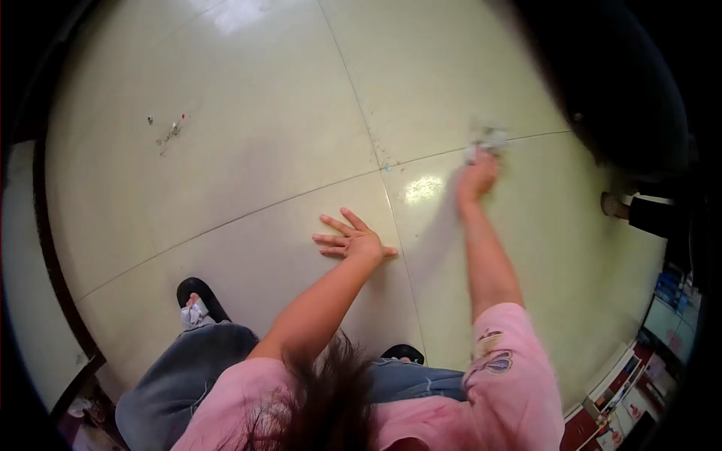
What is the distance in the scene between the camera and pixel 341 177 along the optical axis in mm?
431

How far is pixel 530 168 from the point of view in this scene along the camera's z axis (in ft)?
1.36

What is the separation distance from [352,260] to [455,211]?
0.25 meters

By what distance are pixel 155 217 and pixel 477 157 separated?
2.532 ft

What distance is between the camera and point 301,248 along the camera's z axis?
460 mm

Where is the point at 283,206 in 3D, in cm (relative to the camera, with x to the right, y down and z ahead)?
(-14.3, -5.7, 44.2)

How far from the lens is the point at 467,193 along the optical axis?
15.83 inches

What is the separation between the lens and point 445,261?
0.47m

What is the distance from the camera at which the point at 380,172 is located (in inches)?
17.03

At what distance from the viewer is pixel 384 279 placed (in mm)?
501

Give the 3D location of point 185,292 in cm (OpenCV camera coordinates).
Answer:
(-41.2, 14.0, 43.8)

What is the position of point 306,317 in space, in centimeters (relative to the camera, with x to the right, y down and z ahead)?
(-5.8, 9.8, 26.0)

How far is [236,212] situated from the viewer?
444 mm

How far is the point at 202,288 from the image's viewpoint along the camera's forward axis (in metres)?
0.45

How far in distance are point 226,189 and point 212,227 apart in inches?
3.72
